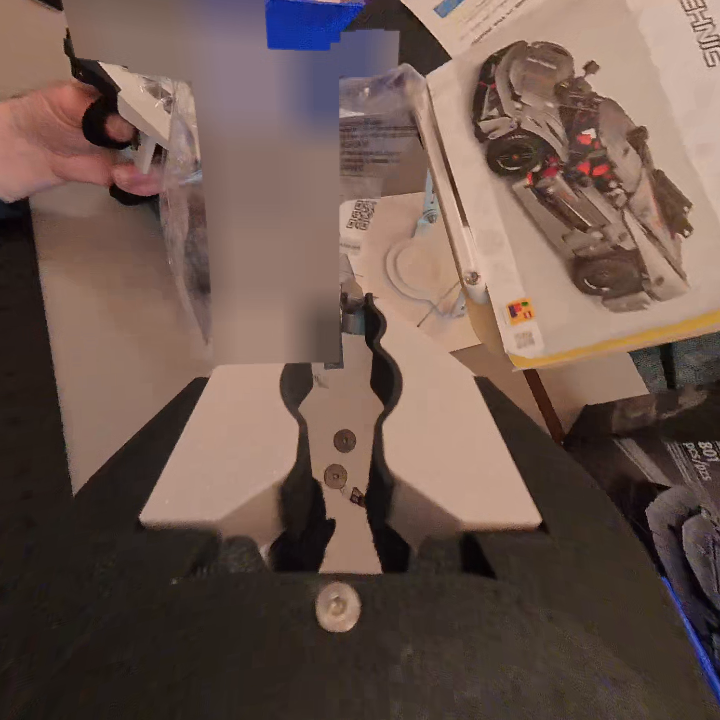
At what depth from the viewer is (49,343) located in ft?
1.173

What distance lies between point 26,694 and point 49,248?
470mm

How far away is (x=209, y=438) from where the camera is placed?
7.7 centimetres

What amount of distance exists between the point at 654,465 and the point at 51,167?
0.616 meters

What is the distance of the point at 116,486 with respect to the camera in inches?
2.67

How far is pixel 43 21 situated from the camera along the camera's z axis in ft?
1.465

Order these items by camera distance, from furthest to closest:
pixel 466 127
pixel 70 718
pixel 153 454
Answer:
pixel 466 127
pixel 153 454
pixel 70 718

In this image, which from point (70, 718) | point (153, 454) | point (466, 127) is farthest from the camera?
point (466, 127)

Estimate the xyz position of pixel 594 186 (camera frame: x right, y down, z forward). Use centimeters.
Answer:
(16.1, -12.1, 26.9)

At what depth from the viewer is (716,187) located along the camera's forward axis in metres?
0.240

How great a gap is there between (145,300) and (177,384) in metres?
0.098

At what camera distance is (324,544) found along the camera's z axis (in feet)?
1.263

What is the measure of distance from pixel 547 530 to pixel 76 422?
41.2 centimetres

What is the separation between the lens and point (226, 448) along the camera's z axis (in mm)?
75

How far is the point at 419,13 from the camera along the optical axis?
0.376 metres

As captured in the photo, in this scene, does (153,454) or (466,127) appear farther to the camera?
(466,127)

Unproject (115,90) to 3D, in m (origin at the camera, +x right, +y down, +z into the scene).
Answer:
(-0.164, -0.180, 0.241)

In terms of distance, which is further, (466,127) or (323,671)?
(466,127)

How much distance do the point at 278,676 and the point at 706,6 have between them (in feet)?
1.299

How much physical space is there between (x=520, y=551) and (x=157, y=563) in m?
0.054

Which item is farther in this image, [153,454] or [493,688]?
[153,454]

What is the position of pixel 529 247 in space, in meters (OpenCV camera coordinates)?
(0.124, -0.084, 0.288)

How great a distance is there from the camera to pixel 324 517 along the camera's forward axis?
392 millimetres
